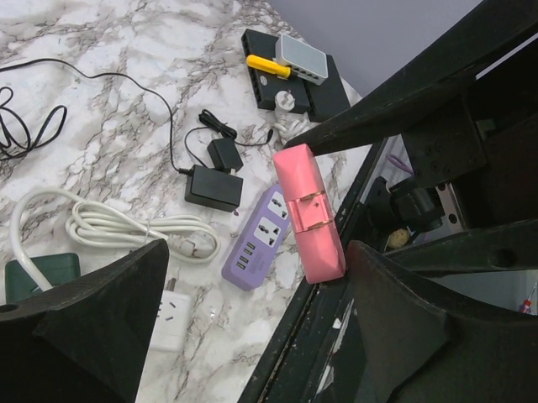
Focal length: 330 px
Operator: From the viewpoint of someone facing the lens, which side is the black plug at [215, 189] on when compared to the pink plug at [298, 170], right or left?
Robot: right
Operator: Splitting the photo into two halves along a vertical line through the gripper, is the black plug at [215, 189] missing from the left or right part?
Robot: right
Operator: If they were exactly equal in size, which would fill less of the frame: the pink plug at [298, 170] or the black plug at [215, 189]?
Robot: the black plug
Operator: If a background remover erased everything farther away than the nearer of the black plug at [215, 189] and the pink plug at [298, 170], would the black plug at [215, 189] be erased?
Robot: yes
